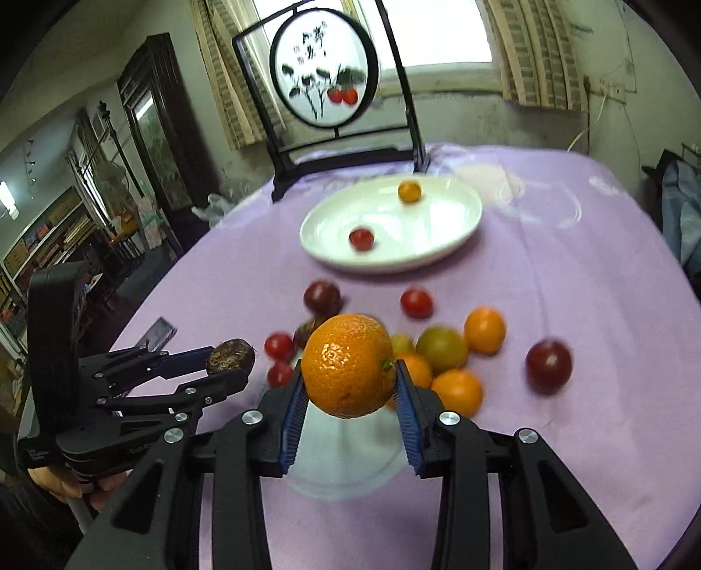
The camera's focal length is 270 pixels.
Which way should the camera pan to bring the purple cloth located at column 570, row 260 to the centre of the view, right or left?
Right

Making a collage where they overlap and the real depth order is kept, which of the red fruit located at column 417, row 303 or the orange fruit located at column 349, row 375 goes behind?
The red fruit

